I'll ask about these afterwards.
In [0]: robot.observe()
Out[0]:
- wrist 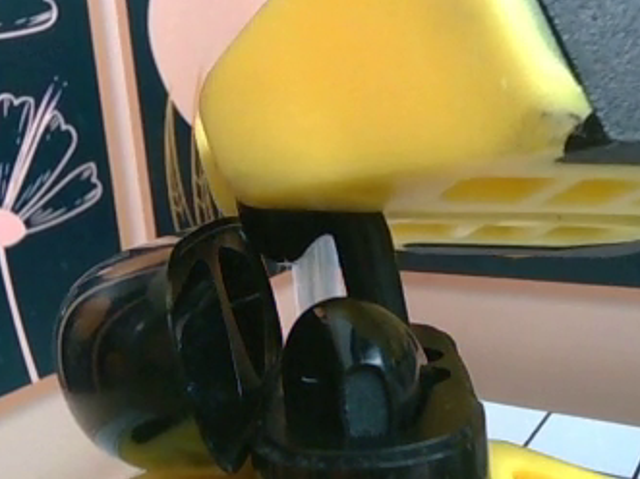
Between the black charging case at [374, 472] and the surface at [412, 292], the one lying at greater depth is the surface at [412, 292].
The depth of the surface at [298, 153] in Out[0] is 7.6 cm.
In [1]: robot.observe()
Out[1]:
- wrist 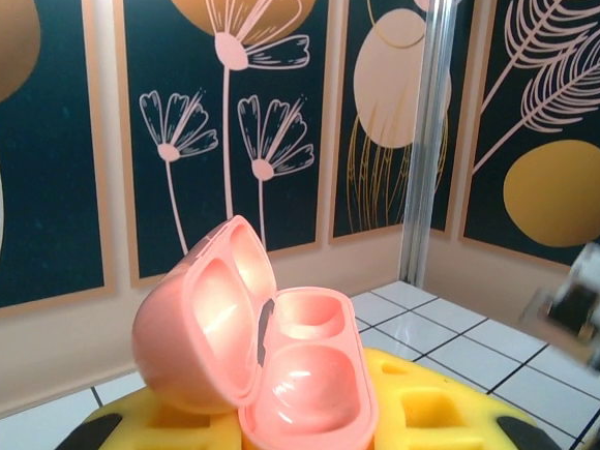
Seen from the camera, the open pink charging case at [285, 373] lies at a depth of 7.5 cm.
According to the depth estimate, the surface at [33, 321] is 47.3 cm from the camera.
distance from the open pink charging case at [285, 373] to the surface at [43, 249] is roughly 48.3 cm
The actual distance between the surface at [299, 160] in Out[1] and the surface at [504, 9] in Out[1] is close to 44.9 cm.
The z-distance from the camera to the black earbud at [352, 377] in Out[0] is 6.7 cm.
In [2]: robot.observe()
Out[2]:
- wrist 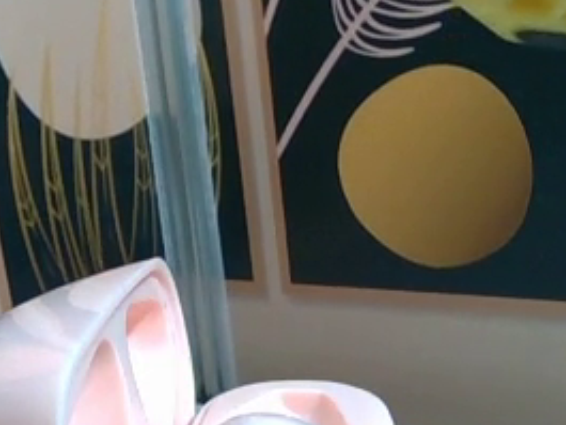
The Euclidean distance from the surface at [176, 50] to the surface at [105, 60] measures 7.8 cm.
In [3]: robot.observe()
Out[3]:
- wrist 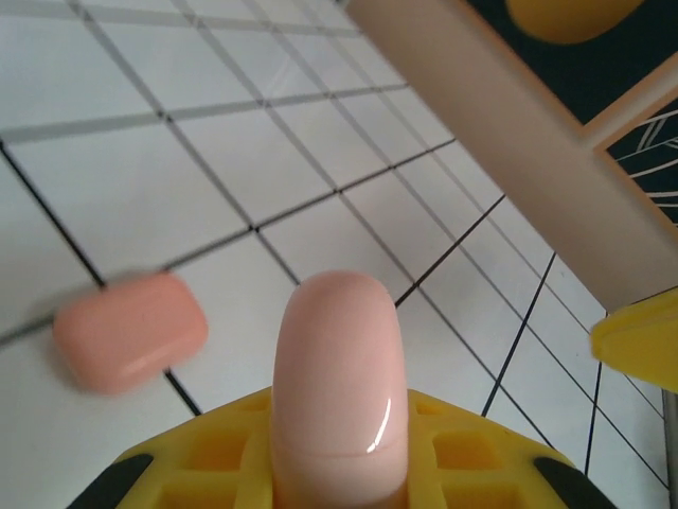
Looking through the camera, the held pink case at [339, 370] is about 6.2 cm away.
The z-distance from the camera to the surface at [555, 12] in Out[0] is 6.3 cm.
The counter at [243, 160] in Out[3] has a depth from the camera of 30.6 cm.
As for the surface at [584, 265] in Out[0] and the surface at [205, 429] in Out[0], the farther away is the surface at [584, 265] in Out[0].
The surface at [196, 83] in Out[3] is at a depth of 32.4 cm.
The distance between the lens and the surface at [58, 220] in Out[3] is 20.5 cm.
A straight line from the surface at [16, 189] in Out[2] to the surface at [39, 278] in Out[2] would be 7.9 cm long.
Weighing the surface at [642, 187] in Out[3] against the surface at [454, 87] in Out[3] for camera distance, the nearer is the surface at [642, 187] in Out[3].
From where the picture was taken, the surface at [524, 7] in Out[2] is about 17.8 cm away.
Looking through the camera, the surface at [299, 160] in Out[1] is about 66.4 cm away.
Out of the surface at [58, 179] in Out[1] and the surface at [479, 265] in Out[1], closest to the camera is the surface at [58, 179] in Out[1].
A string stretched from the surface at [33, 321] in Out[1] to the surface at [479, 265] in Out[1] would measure 74.0 cm.
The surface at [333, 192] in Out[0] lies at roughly 7.7 cm from the camera.
